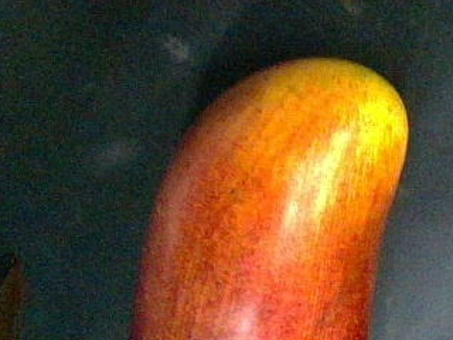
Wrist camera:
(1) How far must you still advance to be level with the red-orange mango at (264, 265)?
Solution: 2.0 centimetres
